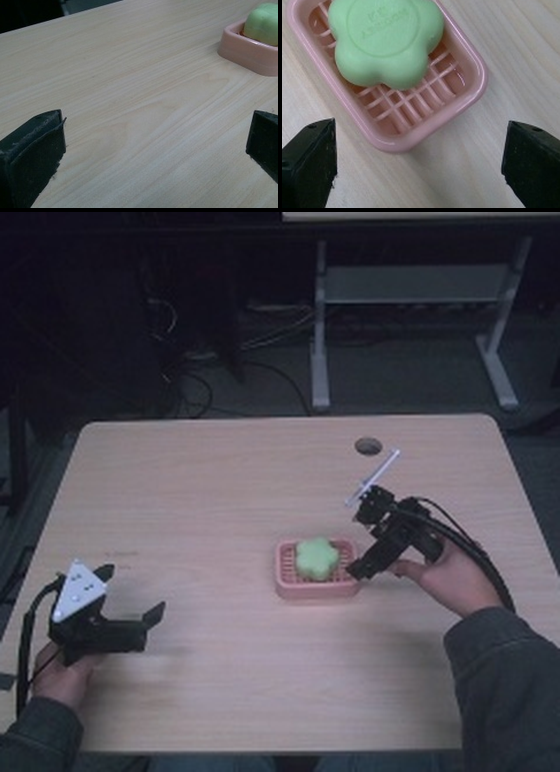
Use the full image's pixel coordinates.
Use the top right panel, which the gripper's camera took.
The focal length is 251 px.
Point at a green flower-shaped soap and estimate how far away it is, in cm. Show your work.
Position in the image: (384, 31)
Edges: (331, 34), (442, 34)
Apparent span = 442 - 331 = 111 px
Physical span ≈ 6.1 cm
Depth = focal length · physical span / apparent span = 251 · 6.1 / 111 = 13.8 cm
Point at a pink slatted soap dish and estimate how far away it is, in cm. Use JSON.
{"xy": [450, 101], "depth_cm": 15.4}
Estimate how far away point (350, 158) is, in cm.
17.7
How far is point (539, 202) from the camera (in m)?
0.077
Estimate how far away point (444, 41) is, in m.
0.161
